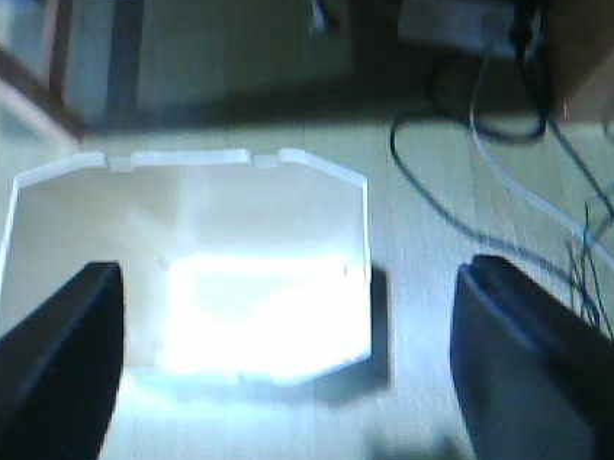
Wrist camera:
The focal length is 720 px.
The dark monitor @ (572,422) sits 5.3 cm from the gripper's fingertips.
